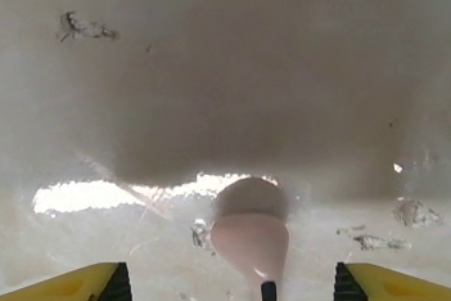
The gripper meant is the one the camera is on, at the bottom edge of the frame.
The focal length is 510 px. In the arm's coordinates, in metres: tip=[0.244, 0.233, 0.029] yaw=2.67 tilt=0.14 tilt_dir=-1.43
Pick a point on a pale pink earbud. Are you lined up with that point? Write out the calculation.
Pale pink earbud: pixel (255, 250)
Going straight down, the gripper lands at: (239, 234)
Offset right in the image ~ 0.004 m
Offset up in the image ~ -0.003 m
Image right, in the arm's axes = (cos(yaw), sin(yaw)) = (cos(2.67), sin(2.67)) = (-0.891, 0.454)
Image up, in the arm's axes = (-sin(yaw), cos(yaw)) = (-0.454, -0.891)
Move = offset right * image right + offset up * image up = 0.004 * (-0.891, 0.454) + (-0.003) * (-0.454, -0.891) = (-0.002, 0.004) m
New position = tip + move = (0.244, 0.233) + (-0.002, 0.004) = (0.242, 0.237) m
Distance to move = sqrt((-0.002)**2 + 0.004**2) = 0.004 m
Lined up (within 0.02 m)? 0.004 < 0.02, so yes
